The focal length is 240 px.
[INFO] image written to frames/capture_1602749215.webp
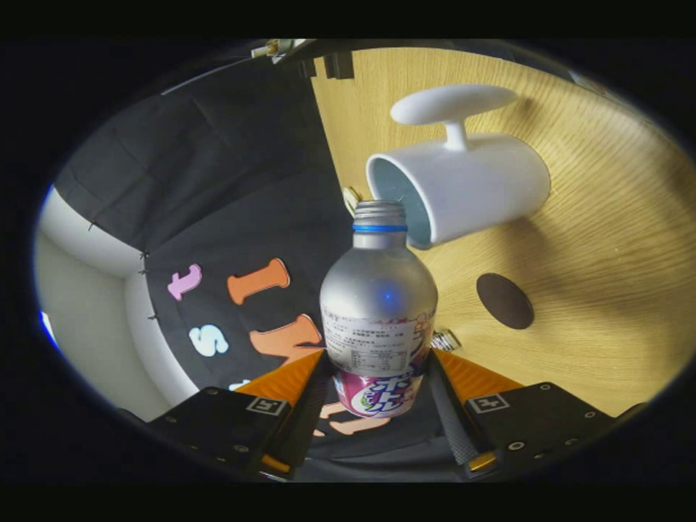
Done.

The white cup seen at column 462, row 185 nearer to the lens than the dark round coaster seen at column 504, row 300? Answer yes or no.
yes

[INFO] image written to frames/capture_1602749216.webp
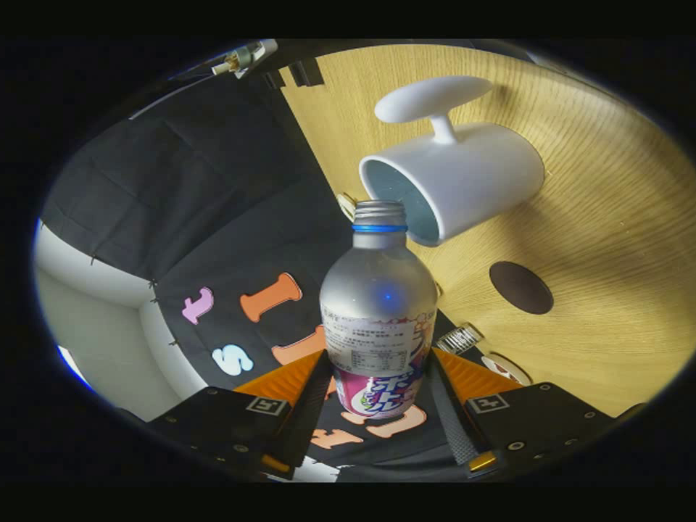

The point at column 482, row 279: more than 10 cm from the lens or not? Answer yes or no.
yes

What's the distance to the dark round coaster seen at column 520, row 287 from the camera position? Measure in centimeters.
Roughly 18.8 cm from the viewpoint.

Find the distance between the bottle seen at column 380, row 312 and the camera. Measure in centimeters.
9.9 cm from the camera.

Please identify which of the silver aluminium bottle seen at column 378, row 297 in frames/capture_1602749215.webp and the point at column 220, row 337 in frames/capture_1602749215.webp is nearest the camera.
It looks like the silver aluminium bottle seen at column 378, row 297 in frames/capture_1602749215.webp is nearer.

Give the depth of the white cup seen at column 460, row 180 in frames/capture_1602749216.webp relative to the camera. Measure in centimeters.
Close to 8.2 cm.

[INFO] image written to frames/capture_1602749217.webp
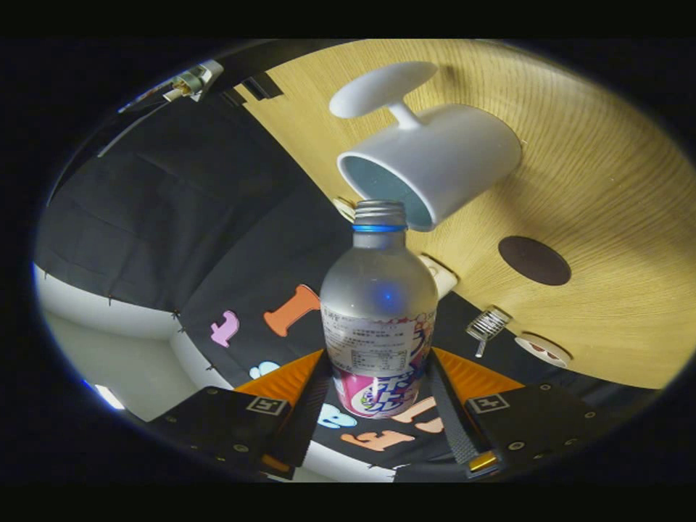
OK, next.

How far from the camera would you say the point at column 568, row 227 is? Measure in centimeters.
Approximately 10.7 cm.

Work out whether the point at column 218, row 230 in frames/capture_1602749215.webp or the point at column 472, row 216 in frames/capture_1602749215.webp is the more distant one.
The point at column 218, row 230 in frames/capture_1602749215.webp sits farther back.

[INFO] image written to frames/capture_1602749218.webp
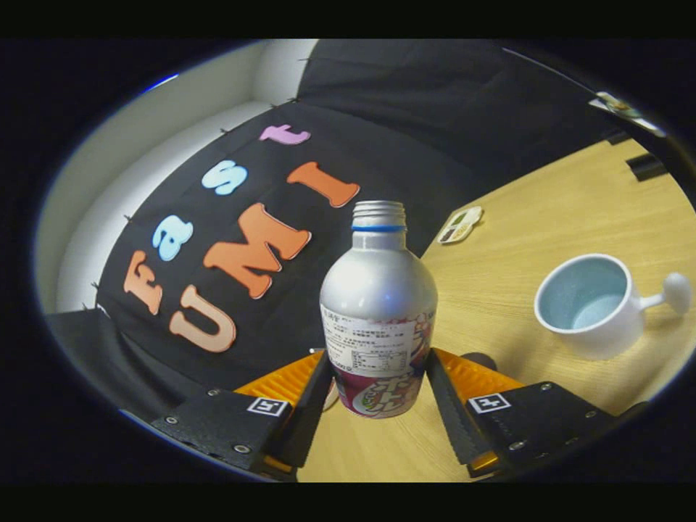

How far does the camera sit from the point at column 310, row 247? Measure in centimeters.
Depth: 72.0 cm.

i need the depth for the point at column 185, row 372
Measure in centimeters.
64.9 cm from the camera.

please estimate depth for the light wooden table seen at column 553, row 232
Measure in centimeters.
Roughly 21.8 cm.

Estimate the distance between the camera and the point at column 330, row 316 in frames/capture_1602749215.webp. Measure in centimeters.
I'd say 11.1 cm.

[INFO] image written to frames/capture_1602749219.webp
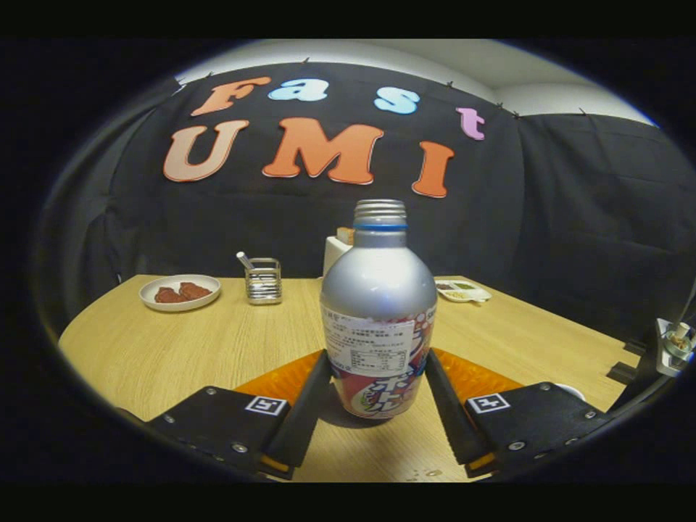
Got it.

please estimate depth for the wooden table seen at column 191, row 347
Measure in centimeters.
It's roughly 26.8 cm from the lens.

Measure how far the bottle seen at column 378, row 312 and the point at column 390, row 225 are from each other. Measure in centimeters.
Straight line: 4.6 cm.

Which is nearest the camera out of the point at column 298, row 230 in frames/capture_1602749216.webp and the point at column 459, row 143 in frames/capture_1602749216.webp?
the point at column 459, row 143 in frames/capture_1602749216.webp

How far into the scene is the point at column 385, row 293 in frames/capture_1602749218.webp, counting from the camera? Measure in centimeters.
Maybe 9.9 cm.

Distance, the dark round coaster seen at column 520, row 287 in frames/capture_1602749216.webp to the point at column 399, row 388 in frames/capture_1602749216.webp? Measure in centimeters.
roughly 16.8 cm

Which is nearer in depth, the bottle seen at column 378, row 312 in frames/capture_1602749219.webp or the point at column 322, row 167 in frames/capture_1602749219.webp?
The closer one is the bottle seen at column 378, row 312 in frames/capture_1602749219.webp.

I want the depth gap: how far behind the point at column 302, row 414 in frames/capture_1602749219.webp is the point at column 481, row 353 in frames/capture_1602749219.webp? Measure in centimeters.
My estimate is 23.9 cm.

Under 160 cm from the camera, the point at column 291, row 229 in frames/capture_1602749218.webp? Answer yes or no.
yes

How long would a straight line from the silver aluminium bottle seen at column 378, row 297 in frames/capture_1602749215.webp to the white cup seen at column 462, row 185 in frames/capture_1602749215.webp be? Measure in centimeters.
roughly 6.5 cm

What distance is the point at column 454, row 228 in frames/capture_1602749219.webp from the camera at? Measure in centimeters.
The point at column 454, row 228 in frames/capture_1602749219.webp sits about 71.9 cm away.

